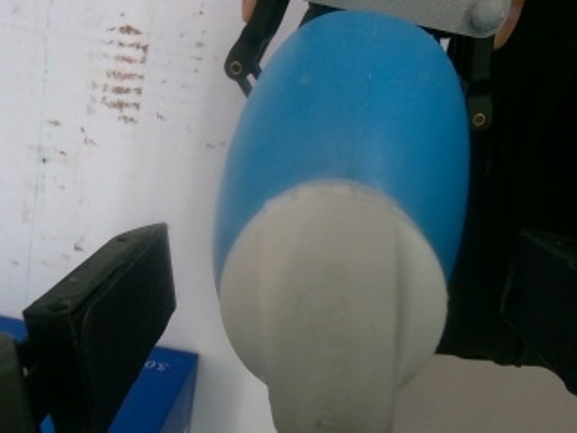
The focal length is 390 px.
pixel column 352, row 327 → the white cap @ column 332, row 298 length	0.6 cm
the white cap @ column 332, row 298 z-depth	6.5 cm
range pixel column 114, row 255 to pixel column 4, row 51	32.4 cm
pixel column 514, row 350 distance from pixel column 343, row 233	44.0 cm
farther target (pixel column 4, row 51, pixel column 466, row 87)	Pixel column 4, row 51
direct distance pixel column 466, row 87–pixel column 62, row 145	30.4 cm
